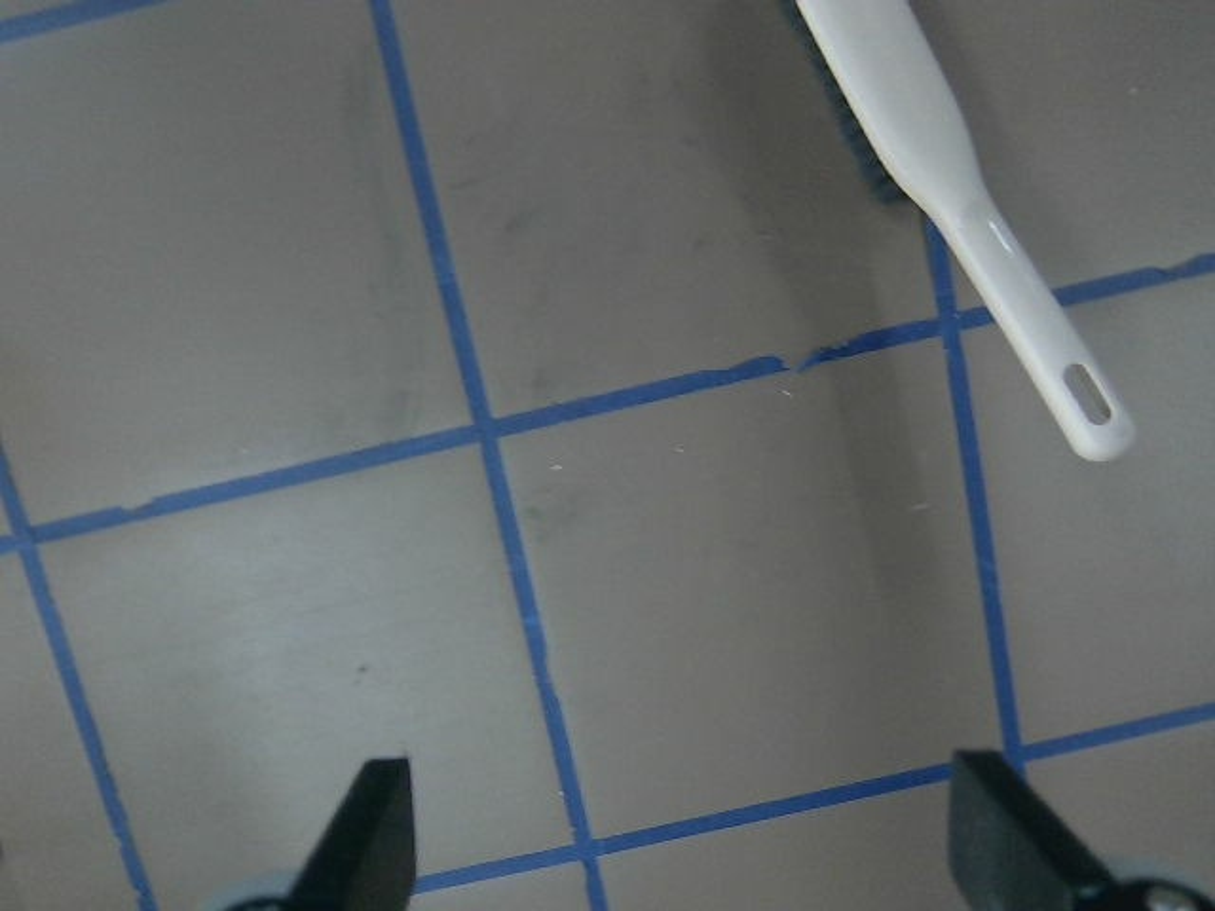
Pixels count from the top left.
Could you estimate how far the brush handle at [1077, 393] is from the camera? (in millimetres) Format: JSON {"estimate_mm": 369}
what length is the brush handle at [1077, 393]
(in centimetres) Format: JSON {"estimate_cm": 12.2}
